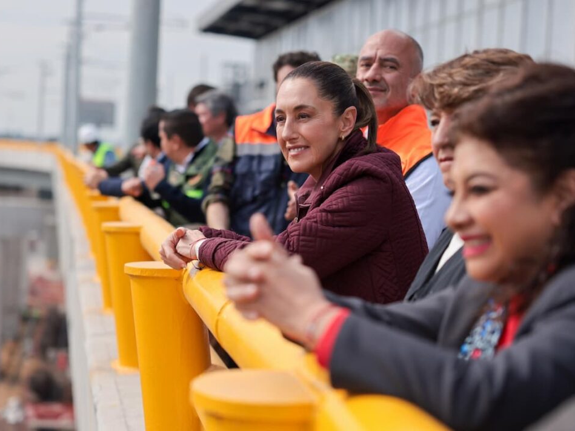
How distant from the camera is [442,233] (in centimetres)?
249

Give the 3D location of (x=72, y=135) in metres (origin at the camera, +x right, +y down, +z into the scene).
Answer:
(-6.28, -2.33, 26.55)

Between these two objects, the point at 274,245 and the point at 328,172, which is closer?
the point at 274,245

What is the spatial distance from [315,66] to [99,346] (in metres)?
2.23

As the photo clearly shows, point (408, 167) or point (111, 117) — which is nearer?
point (408, 167)

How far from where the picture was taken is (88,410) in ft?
13.9

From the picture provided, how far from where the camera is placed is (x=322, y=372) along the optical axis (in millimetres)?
1522

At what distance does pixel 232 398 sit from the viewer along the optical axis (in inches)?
55.0

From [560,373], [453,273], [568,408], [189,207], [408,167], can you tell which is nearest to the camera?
[568,408]

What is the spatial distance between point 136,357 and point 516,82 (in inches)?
119

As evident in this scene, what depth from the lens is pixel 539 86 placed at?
156cm

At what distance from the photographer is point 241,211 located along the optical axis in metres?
5.51

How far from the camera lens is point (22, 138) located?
63507 mm

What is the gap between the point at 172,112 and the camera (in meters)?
6.40

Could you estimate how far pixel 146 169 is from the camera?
18.9 feet

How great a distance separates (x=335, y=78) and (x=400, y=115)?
1162mm

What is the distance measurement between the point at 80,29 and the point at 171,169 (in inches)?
745

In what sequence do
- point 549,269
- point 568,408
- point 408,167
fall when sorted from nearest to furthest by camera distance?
1. point 568,408
2. point 549,269
3. point 408,167

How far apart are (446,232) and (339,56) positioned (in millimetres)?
3162

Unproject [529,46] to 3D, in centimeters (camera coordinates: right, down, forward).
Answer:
(489, -343, 1833)

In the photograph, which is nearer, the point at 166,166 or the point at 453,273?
the point at 453,273

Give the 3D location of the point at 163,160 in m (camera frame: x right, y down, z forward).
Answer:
(-1.02, -0.46, 7.53)

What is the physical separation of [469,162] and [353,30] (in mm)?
27605
